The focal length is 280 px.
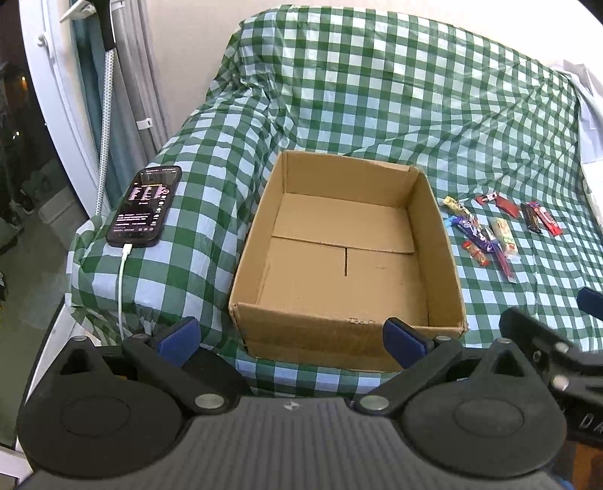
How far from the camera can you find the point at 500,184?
610mm

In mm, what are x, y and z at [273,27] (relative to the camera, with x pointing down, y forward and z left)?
(-586, 560, 53)

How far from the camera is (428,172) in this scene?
63.0 centimetres

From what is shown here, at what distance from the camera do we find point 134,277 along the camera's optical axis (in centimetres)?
27.3

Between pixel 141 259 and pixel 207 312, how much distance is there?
10.7 cm

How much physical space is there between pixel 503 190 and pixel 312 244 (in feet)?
1.98

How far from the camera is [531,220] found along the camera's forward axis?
1.796ft

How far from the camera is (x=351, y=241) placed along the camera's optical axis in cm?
48.5

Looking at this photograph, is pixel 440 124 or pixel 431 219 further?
pixel 440 124

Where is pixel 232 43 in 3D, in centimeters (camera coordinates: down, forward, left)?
(-58.0, 61.2, 17.0)

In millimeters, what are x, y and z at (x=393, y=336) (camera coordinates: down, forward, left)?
(40, 121, -47)

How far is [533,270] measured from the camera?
45.8 centimetres

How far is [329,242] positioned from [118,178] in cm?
72.1

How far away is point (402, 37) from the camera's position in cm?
53.4

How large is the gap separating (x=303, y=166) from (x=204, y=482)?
524 mm

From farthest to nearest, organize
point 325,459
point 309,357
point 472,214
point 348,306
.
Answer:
point 472,214 > point 348,306 > point 309,357 > point 325,459

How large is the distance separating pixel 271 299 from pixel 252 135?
0.35 metres

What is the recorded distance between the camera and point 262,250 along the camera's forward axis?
0.43 metres

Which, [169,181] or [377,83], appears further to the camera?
[377,83]

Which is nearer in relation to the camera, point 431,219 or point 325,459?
point 325,459

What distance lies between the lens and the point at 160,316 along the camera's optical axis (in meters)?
0.28

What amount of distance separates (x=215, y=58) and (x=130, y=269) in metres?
0.84

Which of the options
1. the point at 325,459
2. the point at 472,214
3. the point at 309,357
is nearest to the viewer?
the point at 325,459
